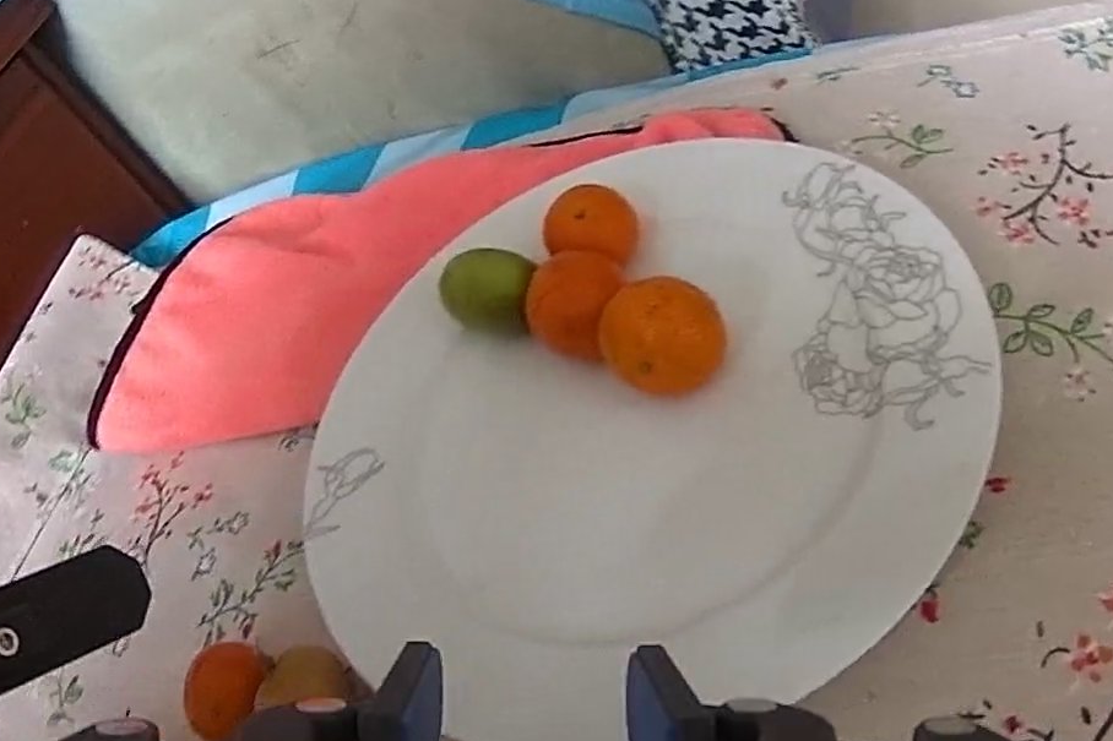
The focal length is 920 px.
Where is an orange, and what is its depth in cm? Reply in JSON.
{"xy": [663, 338], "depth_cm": 23.7}
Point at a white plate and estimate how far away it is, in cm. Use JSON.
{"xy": [527, 515], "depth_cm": 25.5}
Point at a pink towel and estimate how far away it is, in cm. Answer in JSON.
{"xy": [242, 343], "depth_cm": 34.2}
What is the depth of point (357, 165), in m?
0.454
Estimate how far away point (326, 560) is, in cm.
26.4
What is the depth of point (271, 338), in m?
0.336
